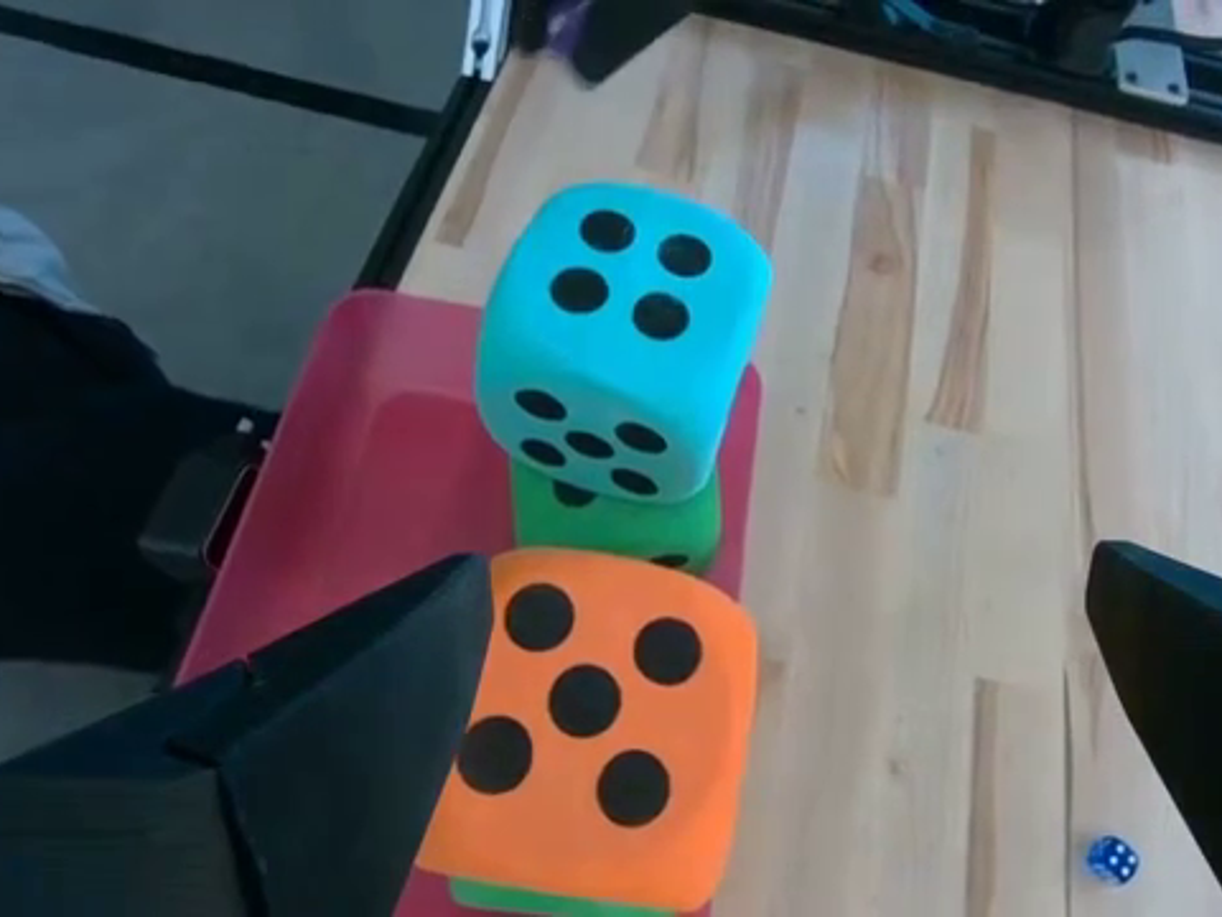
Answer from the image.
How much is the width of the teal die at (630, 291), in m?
0.078 meters.

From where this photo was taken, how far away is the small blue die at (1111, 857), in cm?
34.6 centimeters.

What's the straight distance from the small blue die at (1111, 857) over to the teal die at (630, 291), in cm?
30.5 centimeters.

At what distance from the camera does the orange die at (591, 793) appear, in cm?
18.8 centimeters.

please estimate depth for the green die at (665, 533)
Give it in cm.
30.9 centimeters.

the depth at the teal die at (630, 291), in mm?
251 millimeters.

